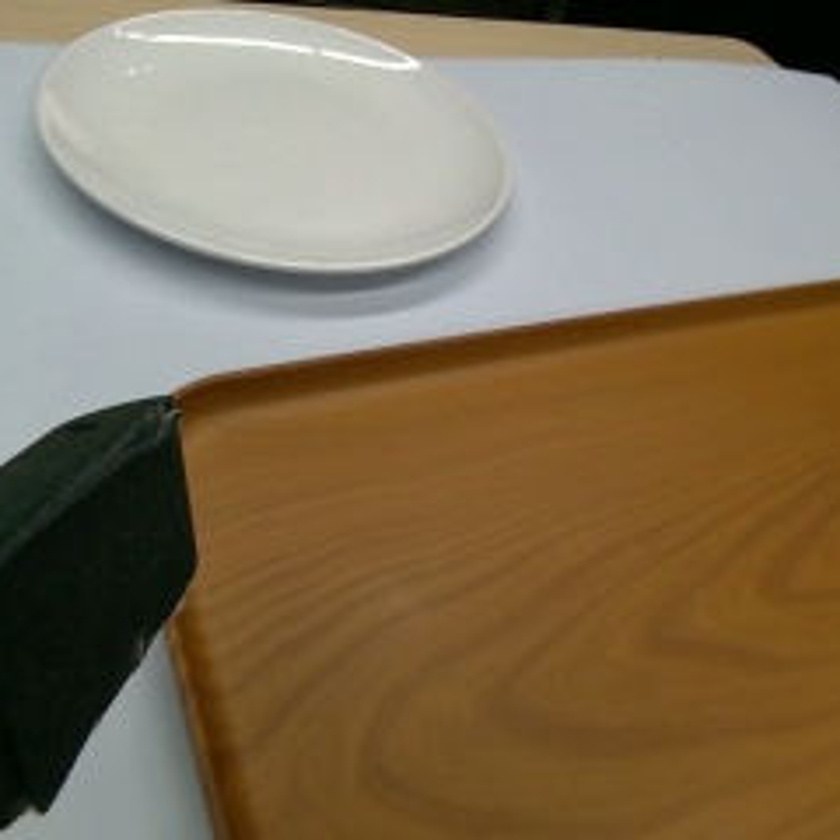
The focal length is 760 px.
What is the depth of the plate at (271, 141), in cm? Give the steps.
Actual size ≈ 19.6 cm
Opposite edges: (38, 107), (509, 175)
Apparent size = sqrt((509 - 38)^2 + (175 - 107)^2) = 476 px
Depth = focal length * actual size / apparent size = 760 * 19.6 / 476 = 31.3 cm
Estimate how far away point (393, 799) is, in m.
0.183
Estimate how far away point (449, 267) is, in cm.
32.7
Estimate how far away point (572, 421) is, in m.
0.282
